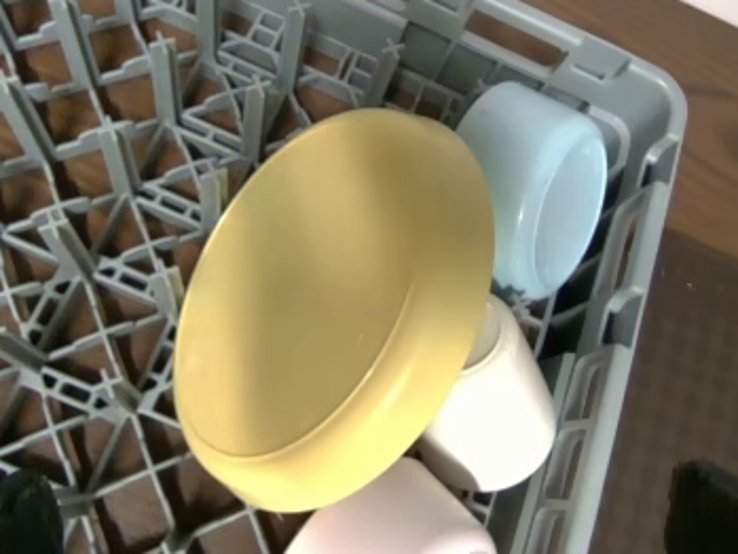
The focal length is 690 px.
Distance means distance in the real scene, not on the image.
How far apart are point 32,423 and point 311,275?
18.4cm

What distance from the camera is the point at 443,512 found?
282 millimetres

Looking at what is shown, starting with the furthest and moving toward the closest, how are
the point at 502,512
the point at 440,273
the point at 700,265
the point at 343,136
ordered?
the point at 700,265, the point at 502,512, the point at 343,136, the point at 440,273

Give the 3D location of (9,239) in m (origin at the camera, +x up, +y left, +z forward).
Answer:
(0.020, 0.195, 0.366)

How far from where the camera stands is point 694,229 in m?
0.48

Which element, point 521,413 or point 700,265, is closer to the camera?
point 521,413

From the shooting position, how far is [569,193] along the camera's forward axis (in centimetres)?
35.0

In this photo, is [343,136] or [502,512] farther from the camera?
[502,512]

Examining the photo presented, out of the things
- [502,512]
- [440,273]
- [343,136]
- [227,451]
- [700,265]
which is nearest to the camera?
[440,273]

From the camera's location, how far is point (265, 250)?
0.31 m

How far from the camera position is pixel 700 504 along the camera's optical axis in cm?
9.0

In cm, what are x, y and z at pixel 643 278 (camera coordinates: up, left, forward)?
(0.0, -13.7, 34.6)

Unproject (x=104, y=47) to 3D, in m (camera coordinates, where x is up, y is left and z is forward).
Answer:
(0.141, 0.163, 0.415)

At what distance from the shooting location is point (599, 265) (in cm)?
38.8

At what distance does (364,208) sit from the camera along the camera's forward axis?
0.27m

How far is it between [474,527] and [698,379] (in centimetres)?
23.4

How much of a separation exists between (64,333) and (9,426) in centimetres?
5.4

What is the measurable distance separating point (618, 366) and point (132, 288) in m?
0.25

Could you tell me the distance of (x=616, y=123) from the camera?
0.42 metres

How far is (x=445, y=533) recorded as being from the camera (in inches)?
10.73

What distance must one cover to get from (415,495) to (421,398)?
70 mm

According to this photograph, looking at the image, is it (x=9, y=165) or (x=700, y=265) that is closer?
(x=9, y=165)

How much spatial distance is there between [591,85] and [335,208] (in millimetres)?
202
